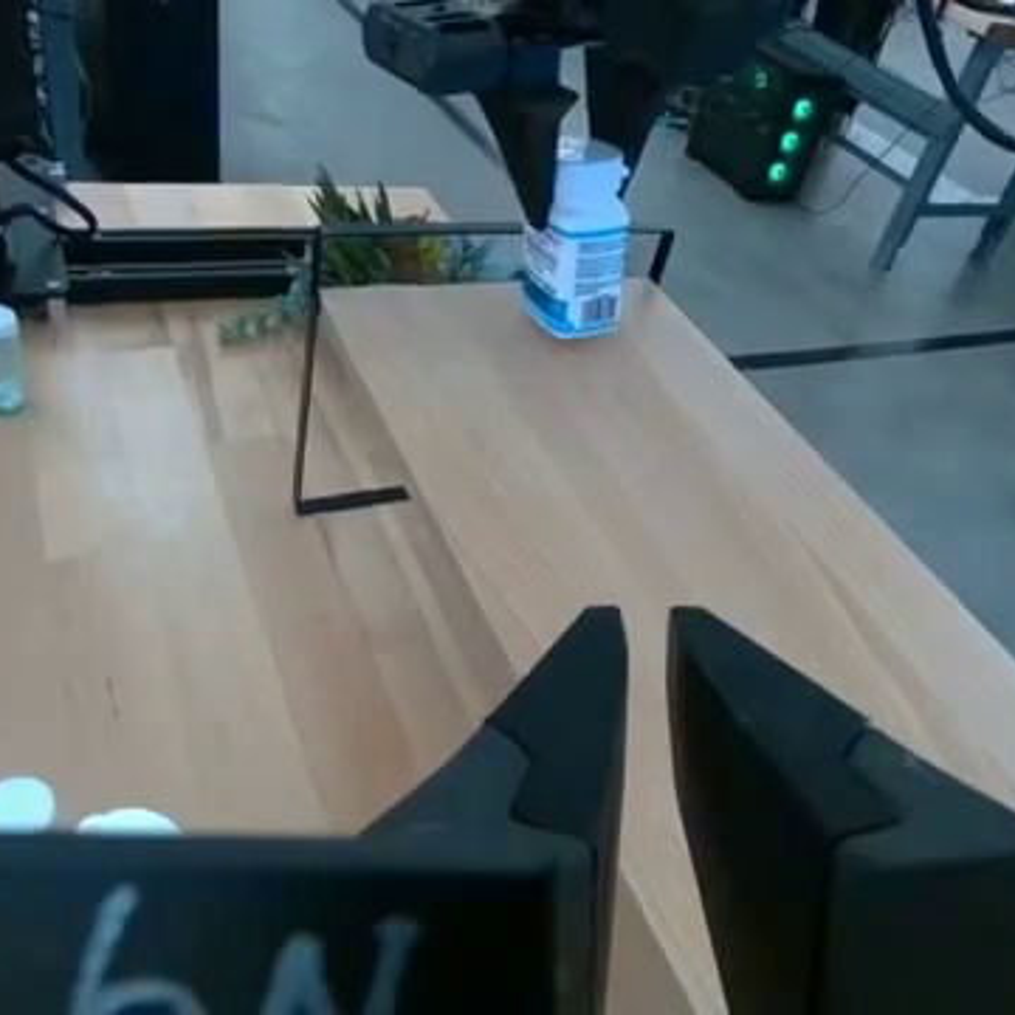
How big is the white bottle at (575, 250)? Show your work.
True span ≈ 9.1 cm
Edges: (571, 337), (582, 140)
Span in pixels = √((582 - 571)² + (337 - 140)²) = 197 px
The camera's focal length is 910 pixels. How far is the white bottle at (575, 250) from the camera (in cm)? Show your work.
Depth = focal length · true span / span in pixels = 910 · 9.1 / 197 = 42.0 cm
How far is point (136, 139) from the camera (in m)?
2.75
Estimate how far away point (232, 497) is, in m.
0.54
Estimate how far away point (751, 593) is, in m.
0.35
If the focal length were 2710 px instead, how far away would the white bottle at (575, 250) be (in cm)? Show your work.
Depth = focal length · true span / span in pixels = 2710 · 9.1 / 197 = 125.2 cm
